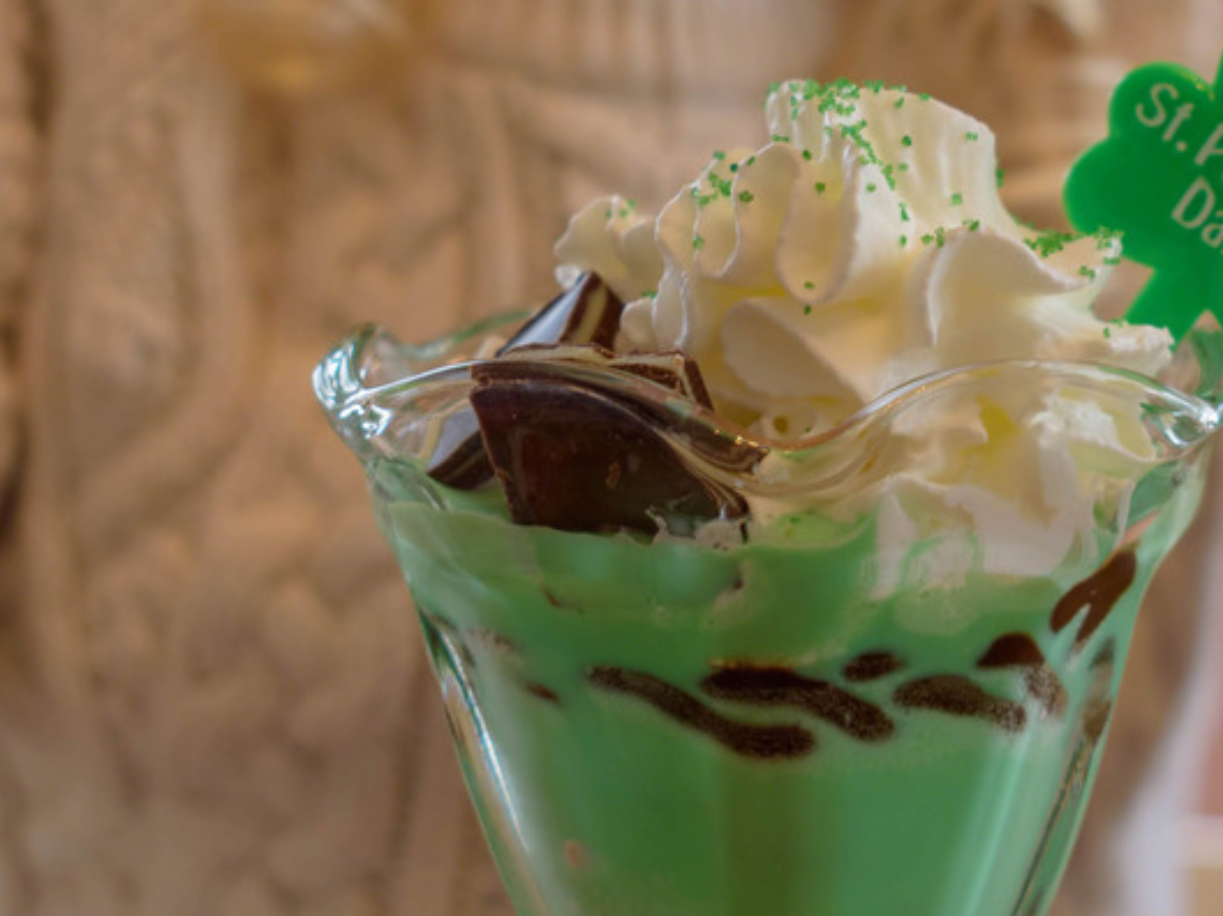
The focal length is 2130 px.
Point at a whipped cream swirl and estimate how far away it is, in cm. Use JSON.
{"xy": [881, 304], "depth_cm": 22.4}
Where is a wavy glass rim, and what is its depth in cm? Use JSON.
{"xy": [729, 445], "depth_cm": 20.0}
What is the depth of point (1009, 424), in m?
0.208
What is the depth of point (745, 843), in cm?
21.9
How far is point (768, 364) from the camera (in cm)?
21.9
